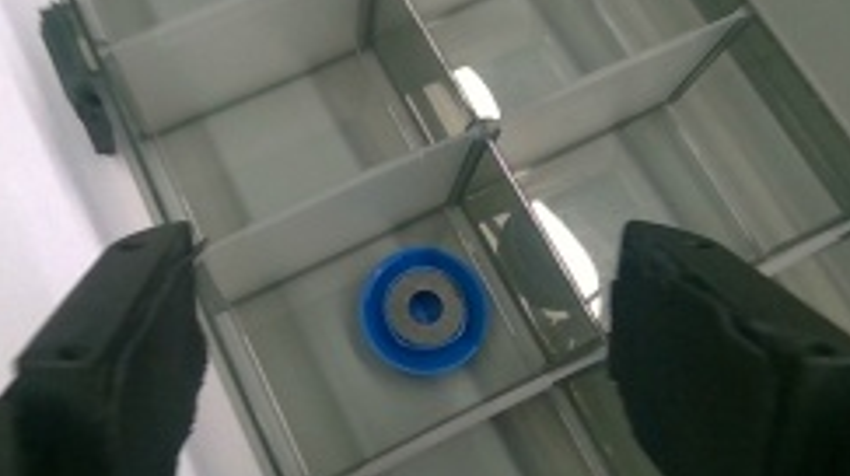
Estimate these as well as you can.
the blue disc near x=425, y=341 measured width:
2.8 centimetres.
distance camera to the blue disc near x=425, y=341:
17.3 centimetres.
